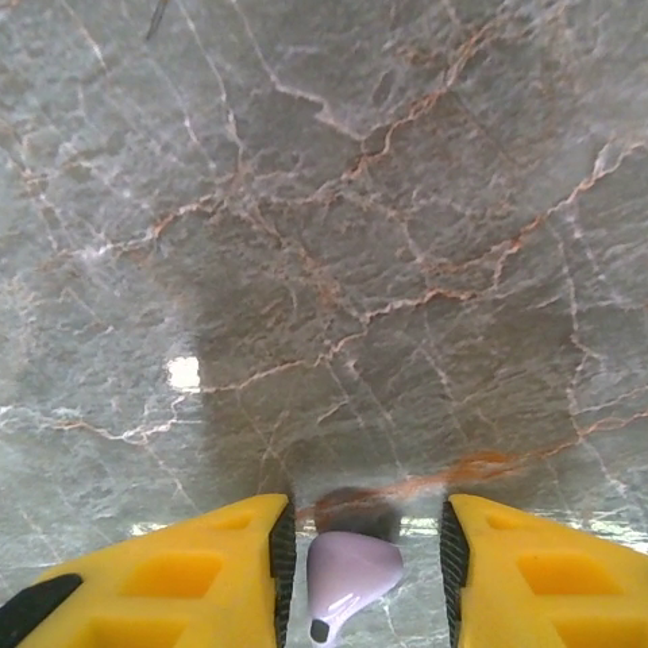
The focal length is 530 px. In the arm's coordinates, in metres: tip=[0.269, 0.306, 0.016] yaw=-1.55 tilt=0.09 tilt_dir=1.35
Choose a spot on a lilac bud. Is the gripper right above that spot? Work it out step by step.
Lilac bud: pixel (350, 574)
Going straight down, the gripper lands at: (369, 518)
Offset right in the picture: about -0.002 m
Offset up in the picture: about 0.000 m
Picture right, in the arm's axes = (cos(yaw), sin(yaw)) = (cos(-1.55), sin(-1.55)) = (0.021, -1.000)
Picture up, in the arm's axes = (-sin(yaw), cos(yaw)) = (1.000, 0.021)
Move = offset right * picture right + offset up * picture up = -0.002 * (0.021, -1.000) + 0.000 * (1.000, 0.021) = (0.000, 0.002) m
New position = tip + move = (0.269, 0.306) + (0.000, 0.002) = (0.269, 0.308) m
Length of the move = sqrt(0.000^2 + 0.002^2) = 0.002 m
Lined up (within 0.02 m)? 0.002 < 0.02, so yes
